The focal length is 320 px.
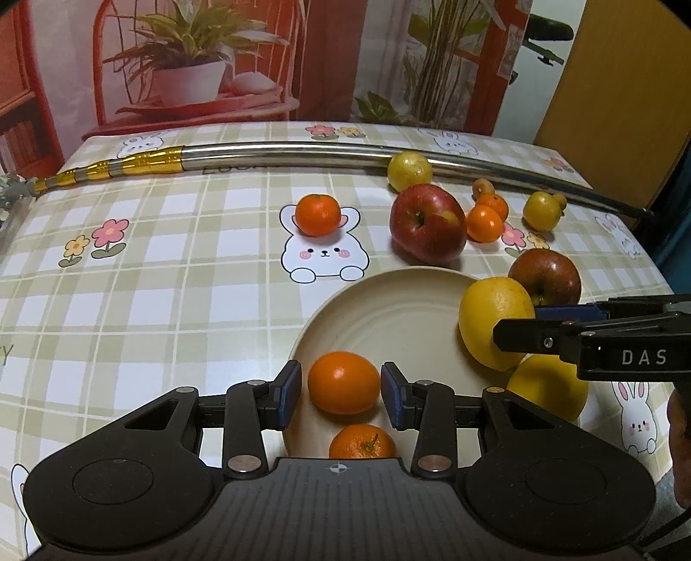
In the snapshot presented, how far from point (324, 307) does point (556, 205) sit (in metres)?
0.283

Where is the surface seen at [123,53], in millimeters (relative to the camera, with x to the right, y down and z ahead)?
(-379, -418, 354)

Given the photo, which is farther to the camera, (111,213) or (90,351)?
(111,213)

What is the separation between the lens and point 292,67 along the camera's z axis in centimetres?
48.8

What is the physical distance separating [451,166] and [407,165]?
78mm

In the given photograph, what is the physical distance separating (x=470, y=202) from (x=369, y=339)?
0.724 feet

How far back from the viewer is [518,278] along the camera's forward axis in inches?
8.65

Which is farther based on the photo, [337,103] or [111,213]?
[337,103]

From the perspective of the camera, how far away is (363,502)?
0.050 m

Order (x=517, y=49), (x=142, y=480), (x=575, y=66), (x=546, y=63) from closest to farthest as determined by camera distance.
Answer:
1. (x=142, y=480)
2. (x=575, y=66)
3. (x=517, y=49)
4. (x=546, y=63)

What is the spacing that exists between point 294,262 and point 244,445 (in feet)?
0.615

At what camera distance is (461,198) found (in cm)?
33.0

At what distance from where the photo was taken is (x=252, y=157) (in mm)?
306

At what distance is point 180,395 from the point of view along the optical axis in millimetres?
86

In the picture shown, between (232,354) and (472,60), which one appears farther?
(472,60)

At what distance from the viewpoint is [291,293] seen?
226 mm

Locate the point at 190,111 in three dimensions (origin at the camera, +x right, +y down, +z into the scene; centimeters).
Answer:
(-28.3, -34.2, 50.0)

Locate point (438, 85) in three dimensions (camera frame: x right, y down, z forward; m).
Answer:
(0.208, -0.436, 0.565)

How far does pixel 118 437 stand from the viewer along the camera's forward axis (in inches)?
2.34

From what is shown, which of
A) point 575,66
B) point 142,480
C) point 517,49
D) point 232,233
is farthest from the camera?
point 517,49

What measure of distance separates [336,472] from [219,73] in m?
0.623

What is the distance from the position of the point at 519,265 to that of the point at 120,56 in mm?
669

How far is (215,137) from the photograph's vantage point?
1.194ft
